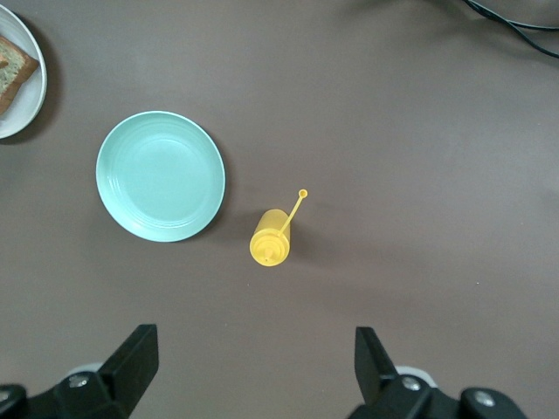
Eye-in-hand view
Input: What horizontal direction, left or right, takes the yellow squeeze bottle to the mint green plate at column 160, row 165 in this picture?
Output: Left
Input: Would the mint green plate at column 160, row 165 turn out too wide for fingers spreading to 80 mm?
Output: Yes
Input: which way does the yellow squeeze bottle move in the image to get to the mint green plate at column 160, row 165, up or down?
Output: Up
